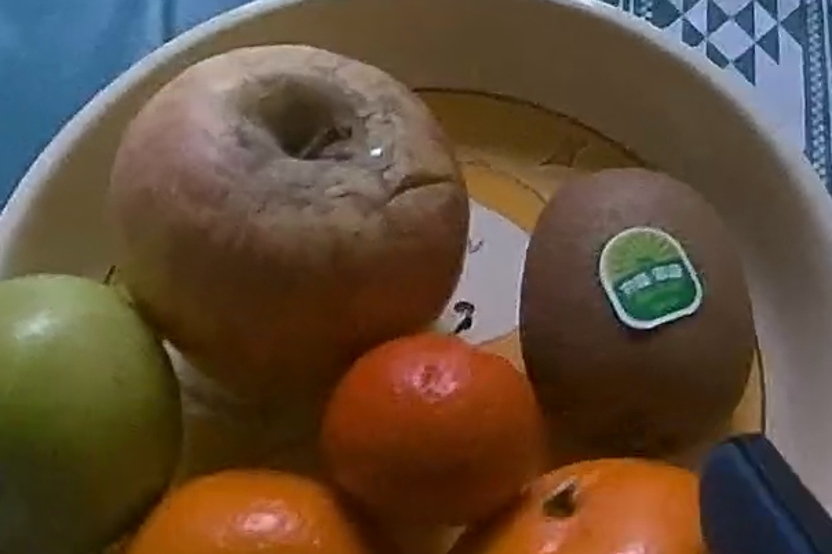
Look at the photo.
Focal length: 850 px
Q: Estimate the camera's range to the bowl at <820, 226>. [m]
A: 0.164 m or so.
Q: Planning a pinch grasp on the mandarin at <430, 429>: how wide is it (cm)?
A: Close to 3.5 cm.
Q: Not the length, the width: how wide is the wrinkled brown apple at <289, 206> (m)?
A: My estimate is 0.067 m.
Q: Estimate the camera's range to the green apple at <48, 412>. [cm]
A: Approximately 13.3 cm.
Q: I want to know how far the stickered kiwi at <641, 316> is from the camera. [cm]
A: It's 15.0 cm away.
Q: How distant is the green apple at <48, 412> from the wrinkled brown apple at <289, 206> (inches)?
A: That's roughly 2.1 in.
